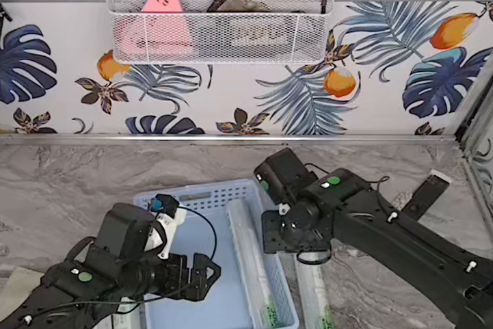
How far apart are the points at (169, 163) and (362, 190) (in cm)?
63.3
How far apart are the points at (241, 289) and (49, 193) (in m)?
0.481
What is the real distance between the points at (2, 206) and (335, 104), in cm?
80.0
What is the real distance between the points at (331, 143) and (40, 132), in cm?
72.6
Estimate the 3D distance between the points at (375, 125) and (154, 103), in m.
0.551
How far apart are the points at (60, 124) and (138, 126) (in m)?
0.194
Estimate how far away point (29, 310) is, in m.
0.543
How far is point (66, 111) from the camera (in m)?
1.240
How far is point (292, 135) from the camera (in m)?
1.296
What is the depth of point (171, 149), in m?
1.223
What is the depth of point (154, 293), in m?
0.722
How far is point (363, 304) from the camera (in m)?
0.973
